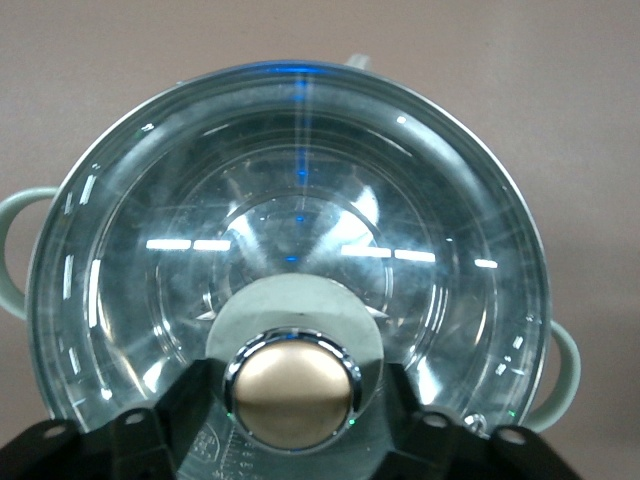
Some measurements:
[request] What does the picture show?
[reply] A pot with pale green handles and a clear glass lid with a gold-toned knob, seen from above with black gripper fingers on either side of the knob.
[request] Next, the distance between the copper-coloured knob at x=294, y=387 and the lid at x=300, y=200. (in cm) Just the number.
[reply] 10.8
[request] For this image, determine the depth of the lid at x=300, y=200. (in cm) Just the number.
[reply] 20.5
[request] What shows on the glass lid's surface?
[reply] Bright light reflections and circular rings.
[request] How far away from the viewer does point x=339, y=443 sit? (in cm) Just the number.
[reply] 18.6
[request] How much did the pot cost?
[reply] The photo doesn't show what the pot cost, so I can't tell.
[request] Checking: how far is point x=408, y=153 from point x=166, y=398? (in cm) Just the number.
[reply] 14.1
